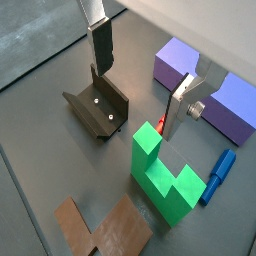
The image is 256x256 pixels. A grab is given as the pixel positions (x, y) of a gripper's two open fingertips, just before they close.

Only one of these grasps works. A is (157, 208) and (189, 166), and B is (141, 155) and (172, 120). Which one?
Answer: A

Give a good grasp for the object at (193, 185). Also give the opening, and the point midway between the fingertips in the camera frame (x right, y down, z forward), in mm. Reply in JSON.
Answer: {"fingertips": [[134, 181], [167, 139]], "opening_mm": 74, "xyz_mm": [41, 36, 235]}

